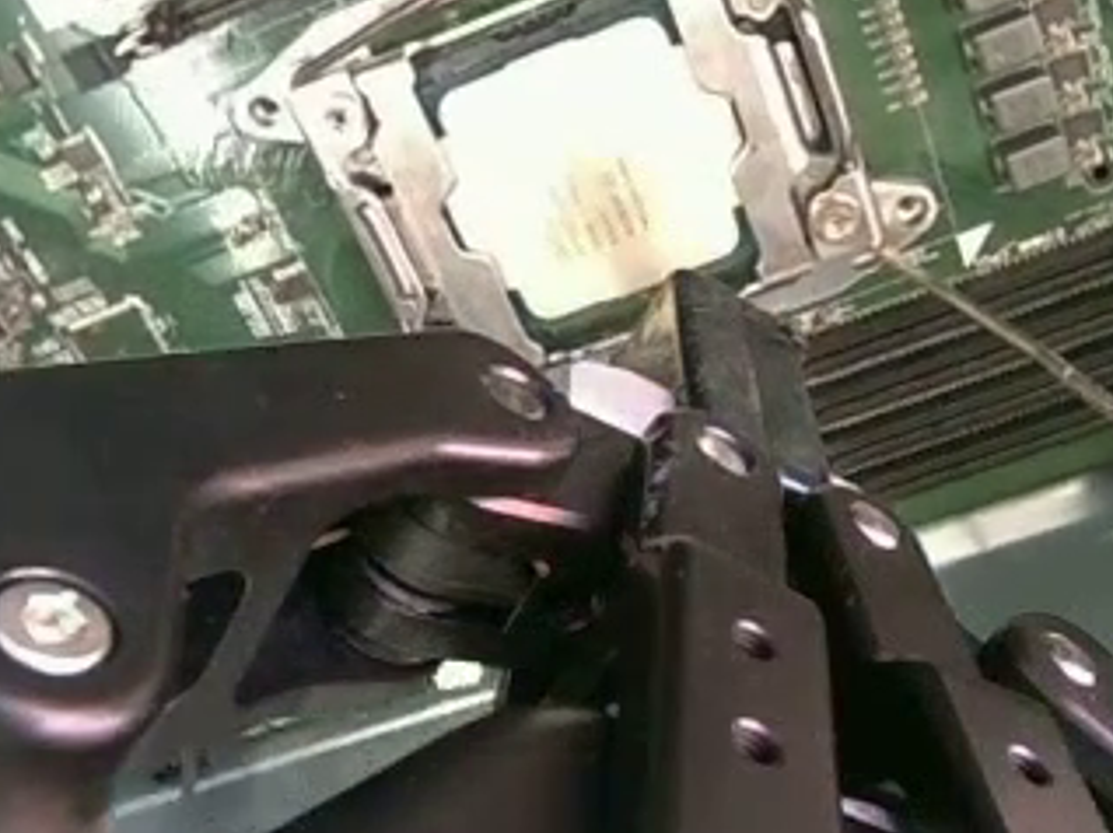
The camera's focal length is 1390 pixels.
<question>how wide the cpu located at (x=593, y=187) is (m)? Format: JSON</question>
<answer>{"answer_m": 0.049}</answer>
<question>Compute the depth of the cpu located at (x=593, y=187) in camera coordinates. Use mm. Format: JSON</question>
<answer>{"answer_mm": 229}</answer>
